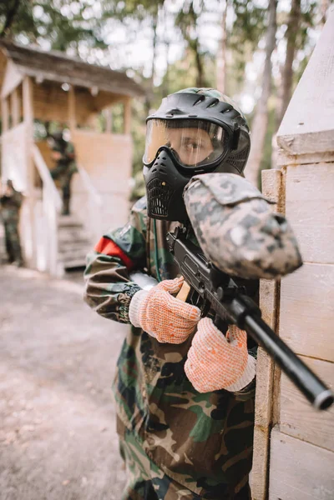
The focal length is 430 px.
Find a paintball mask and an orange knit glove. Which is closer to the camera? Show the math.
Paintball mask: at (189, 147), depth: about 92.6 cm
Orange knit glove: at (219, 359), depth: about 77.3 cm
Comparison: 77.3 < 92.6
Closer to the camera: orange knit glove
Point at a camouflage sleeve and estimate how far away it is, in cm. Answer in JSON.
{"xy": [117, 267], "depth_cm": 105.6}
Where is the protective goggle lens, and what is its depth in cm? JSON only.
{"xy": [185, 141], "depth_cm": 92.5}
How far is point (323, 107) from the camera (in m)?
0.69
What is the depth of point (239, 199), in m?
0.61
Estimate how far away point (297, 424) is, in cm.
75.0
